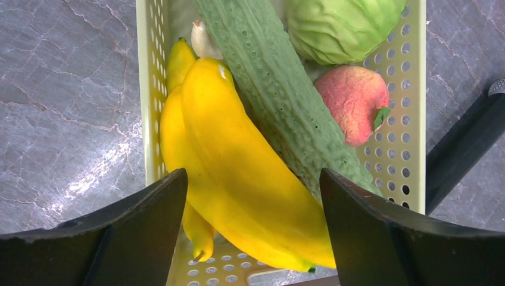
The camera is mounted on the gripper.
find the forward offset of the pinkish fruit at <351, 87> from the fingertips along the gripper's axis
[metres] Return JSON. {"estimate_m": 0.079}
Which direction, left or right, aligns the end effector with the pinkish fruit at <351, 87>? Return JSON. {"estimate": "right"}
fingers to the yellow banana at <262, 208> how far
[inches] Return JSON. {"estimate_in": 1.0}
